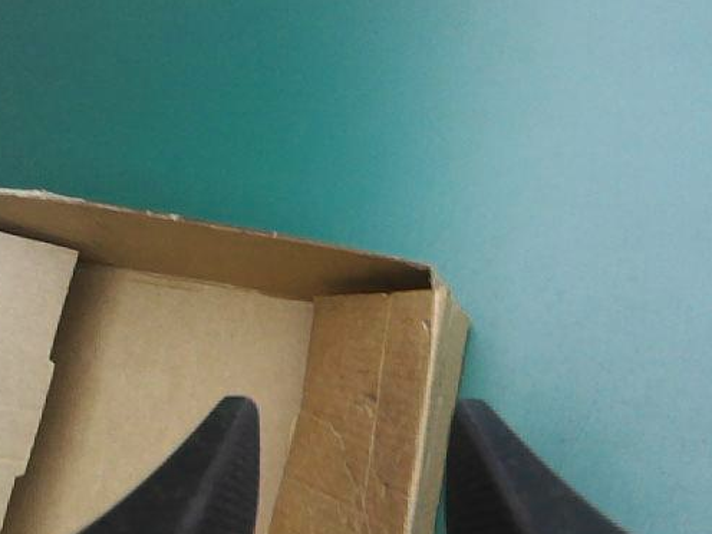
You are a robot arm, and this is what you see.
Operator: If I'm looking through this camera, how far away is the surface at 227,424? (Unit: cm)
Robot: 10.5 cm
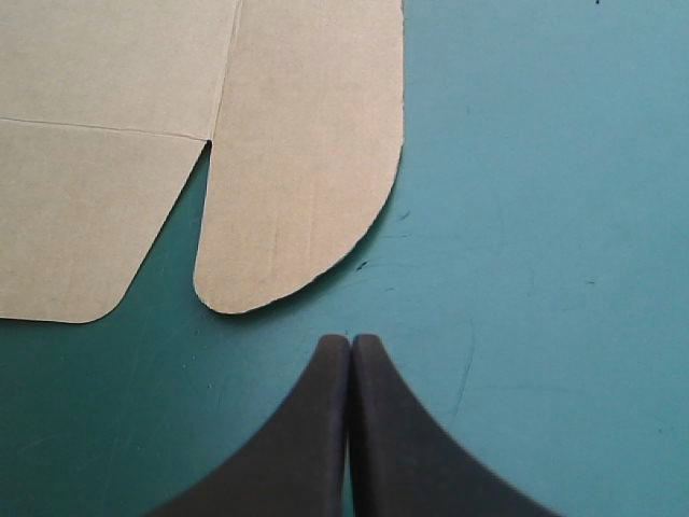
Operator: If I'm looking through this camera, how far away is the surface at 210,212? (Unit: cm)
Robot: 25.9 cm
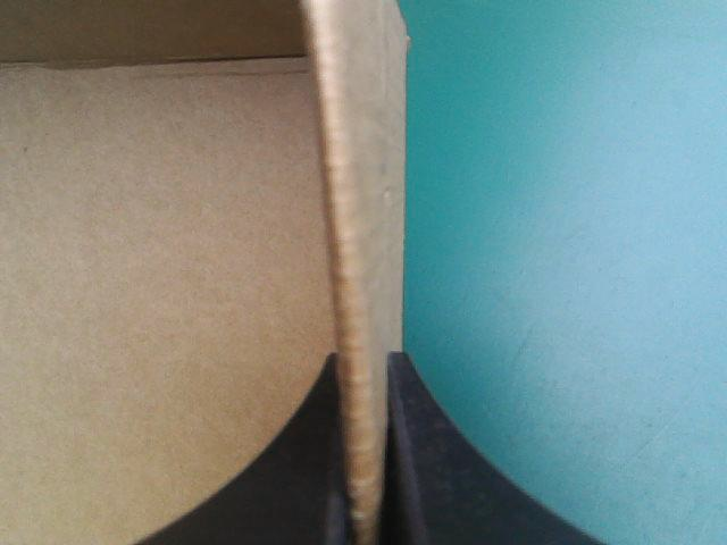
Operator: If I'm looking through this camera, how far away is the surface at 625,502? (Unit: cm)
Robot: 30.8 cm
